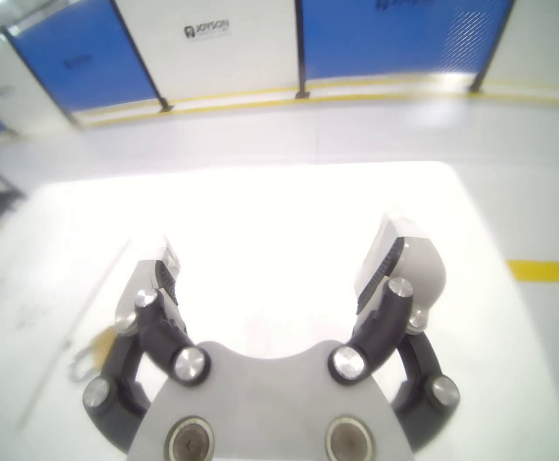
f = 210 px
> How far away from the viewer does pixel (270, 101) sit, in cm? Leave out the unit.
189.5
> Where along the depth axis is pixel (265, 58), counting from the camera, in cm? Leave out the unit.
169.3
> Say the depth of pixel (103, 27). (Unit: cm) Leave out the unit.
157.0
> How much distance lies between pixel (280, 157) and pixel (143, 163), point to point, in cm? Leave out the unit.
112.6
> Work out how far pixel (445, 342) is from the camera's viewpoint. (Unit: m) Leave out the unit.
0.214
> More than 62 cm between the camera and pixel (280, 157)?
Yes
